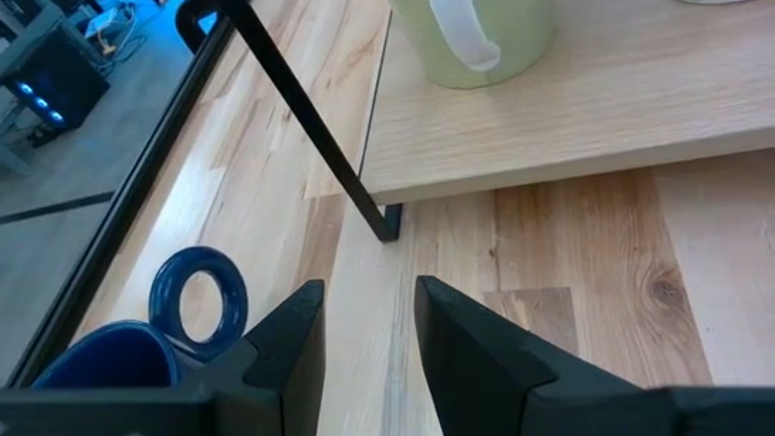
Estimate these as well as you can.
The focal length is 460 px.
<question>Were this image turned on its side clockwise, would the light green mug at pixel (467, 23) be shown above or below the shelf plank at pixel (647, 91)?</question>
<answer>Above.</answer>
<question>Does dragging the shelf plank at pixel (647, 91) rightward take it away from the middle of the image?</question>
<answer>Yes.</answer>
<question>With scissors working up from the picture's bottom, which of the light green mug at pixel (467, 23) or the shelf plank at pixel (647, 91) do they reach first?</question>
<answer>The shelf plank.</answer>
<question>If you slide a card upward over the picture from the bottom, which of the light green mug at pixel (467, 23) or the shelf plank at pixel (647, 91) disappears later?</question>
<answer>The light green mug.</answer>
